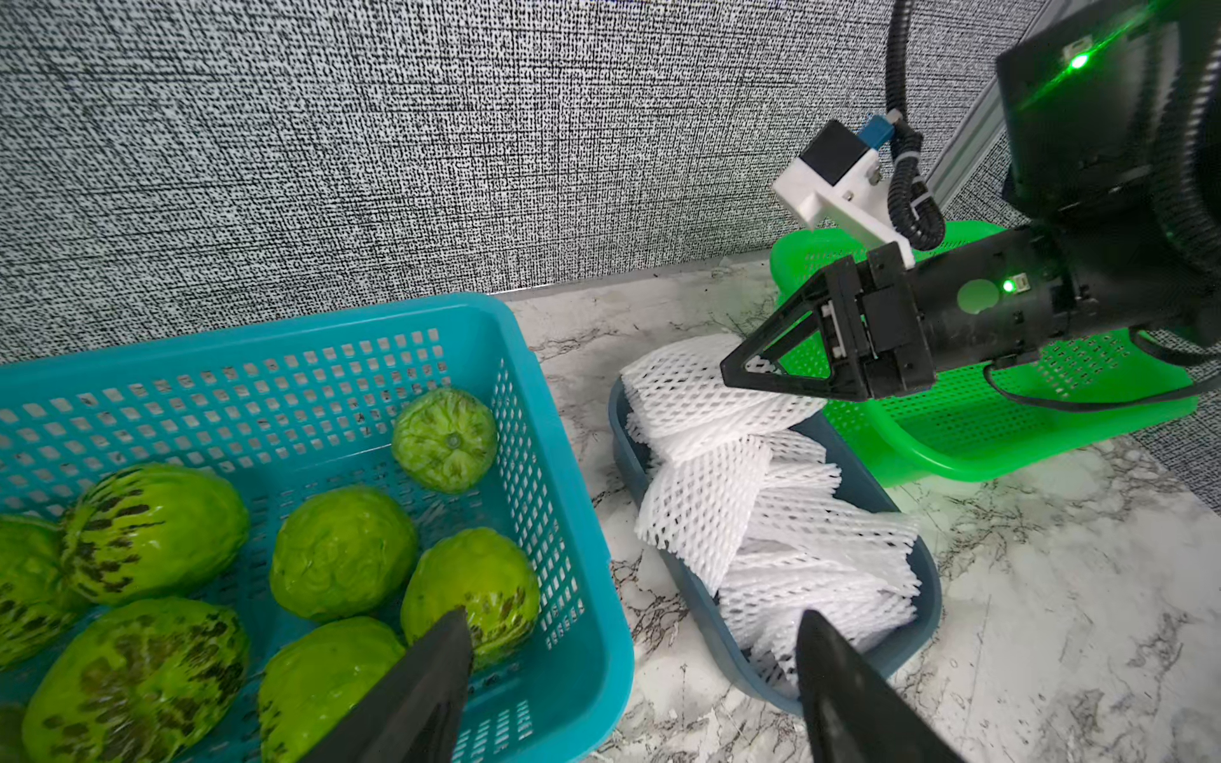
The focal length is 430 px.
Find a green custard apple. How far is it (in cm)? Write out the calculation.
Pixel: (442, 446)
Edges: (411, 404), (483, 476)
Span in pixels = √((483 − 411)² + (476 − 404)²) = 102 px
True span ≈ 6.6 cm
Distance from the camera = focal length × true span / span in pixels = 430 × 6.6 / 102 = 27.8 cm
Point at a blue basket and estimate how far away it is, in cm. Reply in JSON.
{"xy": [273, 404], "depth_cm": 27.8}
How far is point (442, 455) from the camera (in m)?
0.280
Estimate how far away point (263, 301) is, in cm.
38.7
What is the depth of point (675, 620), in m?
0.298
